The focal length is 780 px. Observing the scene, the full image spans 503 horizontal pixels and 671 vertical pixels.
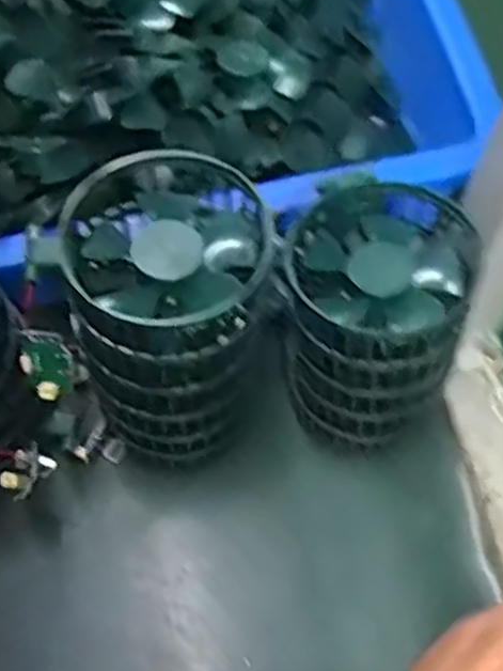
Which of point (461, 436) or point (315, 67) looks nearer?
point (461, 436)

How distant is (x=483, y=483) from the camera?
0.446 metres

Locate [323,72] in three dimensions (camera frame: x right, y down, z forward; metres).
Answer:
(0.043, -0.155, 0.507)

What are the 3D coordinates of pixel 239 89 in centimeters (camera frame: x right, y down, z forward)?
(-0.7, -13.8, 48.1)

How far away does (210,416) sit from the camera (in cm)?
39.2

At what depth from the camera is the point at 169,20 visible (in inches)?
19.73

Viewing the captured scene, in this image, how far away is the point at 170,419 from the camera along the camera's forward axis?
38.1cm

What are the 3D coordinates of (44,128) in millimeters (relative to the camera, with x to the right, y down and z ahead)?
(-113, -109, 447)

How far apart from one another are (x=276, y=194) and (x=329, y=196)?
0.114 ft

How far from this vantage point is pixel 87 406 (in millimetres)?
450

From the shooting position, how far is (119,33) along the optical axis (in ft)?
1.613

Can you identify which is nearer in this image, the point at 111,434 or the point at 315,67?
the point at 111,434

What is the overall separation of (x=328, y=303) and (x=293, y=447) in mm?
97

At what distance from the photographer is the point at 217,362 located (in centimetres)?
36.1

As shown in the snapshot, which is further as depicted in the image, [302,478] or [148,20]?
[148,20]

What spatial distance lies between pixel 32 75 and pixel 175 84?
0.096 metres

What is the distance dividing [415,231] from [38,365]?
0.195 metres

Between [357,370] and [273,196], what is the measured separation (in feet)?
0.350

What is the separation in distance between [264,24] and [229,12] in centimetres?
2.4

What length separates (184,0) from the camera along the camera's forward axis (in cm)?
50.7

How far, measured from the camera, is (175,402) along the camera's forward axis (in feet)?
1.213
